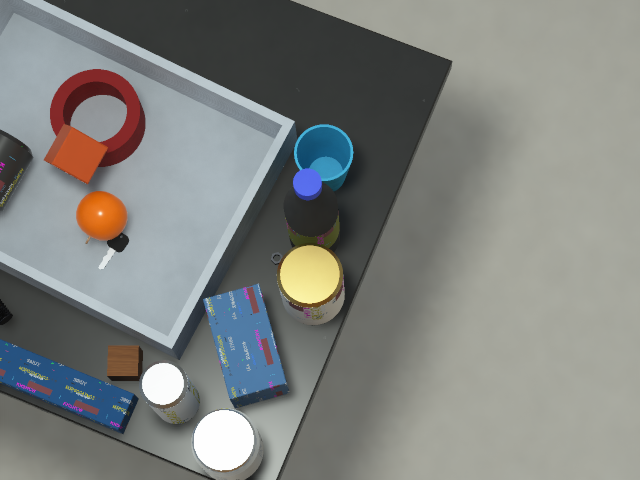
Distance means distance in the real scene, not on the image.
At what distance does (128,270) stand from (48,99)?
238mm

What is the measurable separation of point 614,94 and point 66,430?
1021 millimetres

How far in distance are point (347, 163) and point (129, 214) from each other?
0.886 feet

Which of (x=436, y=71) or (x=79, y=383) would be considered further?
(x=436, y=71)

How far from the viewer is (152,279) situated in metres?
1.895

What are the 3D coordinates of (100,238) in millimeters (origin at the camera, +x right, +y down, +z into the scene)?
(-256, -2, 1873)

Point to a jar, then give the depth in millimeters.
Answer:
[227, 445], 1751 millimeters

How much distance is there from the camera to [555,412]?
97.06 inches

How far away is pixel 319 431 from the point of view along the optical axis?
2470 millimetres

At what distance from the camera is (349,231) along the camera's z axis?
1904 mm

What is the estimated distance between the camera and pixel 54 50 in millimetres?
1969

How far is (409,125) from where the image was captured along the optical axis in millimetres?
1934

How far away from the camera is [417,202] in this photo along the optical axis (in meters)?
2.553

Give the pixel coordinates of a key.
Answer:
(114, 247)

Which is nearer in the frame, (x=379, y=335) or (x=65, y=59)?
(x=65, y=59)

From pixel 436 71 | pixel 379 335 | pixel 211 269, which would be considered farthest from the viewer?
pixel 379 335

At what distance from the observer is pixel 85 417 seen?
183.7 centimetres

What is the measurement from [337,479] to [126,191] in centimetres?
72.5

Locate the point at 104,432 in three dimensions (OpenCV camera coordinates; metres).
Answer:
(-0.249, 0.223, 1.855)
